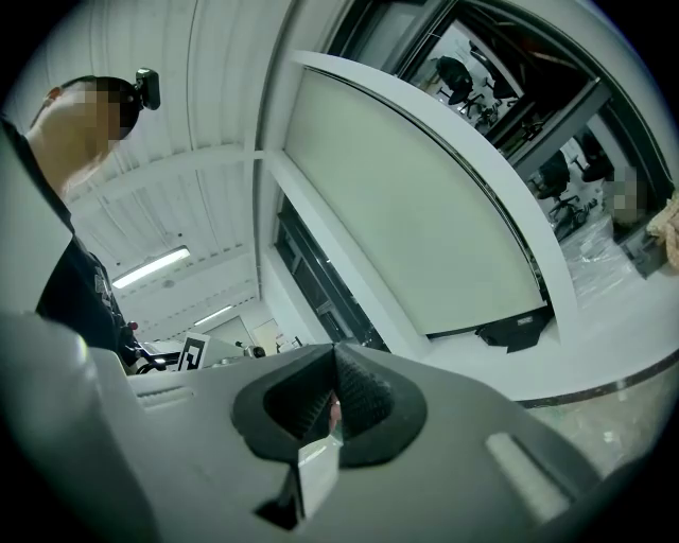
blind visible: yes
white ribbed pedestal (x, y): not in the image
